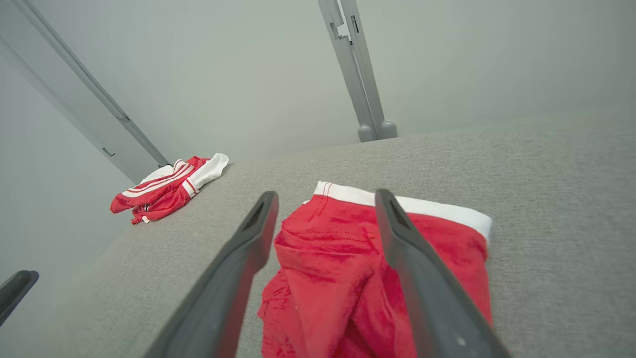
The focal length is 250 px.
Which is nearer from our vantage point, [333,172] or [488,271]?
[488,271]

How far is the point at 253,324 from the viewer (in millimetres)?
214

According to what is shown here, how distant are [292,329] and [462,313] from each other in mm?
132

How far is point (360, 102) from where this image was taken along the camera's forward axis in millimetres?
652

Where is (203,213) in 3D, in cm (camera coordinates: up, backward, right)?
(-5.7, -39.4, -18.3)

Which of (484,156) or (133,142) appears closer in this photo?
(484,156)

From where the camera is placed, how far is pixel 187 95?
0.849 meters

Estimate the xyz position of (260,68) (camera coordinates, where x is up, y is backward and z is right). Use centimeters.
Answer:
(30.8, -68.4, -16.1)

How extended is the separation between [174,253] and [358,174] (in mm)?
280

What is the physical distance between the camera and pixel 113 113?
1027 millimetres

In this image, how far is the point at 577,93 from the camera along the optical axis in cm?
46.9

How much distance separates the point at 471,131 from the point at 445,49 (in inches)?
11.25

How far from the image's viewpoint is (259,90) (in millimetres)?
733

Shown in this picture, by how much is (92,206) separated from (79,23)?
2.068 feet

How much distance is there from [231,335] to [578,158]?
1.027ft

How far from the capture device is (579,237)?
0.547 ft

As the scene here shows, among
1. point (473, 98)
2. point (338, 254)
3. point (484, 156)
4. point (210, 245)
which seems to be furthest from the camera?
point (473, 98)

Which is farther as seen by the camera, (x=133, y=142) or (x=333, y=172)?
(x=133, y=142)

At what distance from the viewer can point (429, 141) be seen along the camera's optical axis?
336 millimetres

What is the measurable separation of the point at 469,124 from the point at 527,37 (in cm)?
20.0

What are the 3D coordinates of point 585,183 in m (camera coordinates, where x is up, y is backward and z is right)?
(-0.005, -0.195, 0.225)

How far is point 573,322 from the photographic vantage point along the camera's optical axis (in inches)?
5.35

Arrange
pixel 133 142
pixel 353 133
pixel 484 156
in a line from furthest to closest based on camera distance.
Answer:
1. pixel 133 142
2. pixel 353 133
3. pixel 484 156
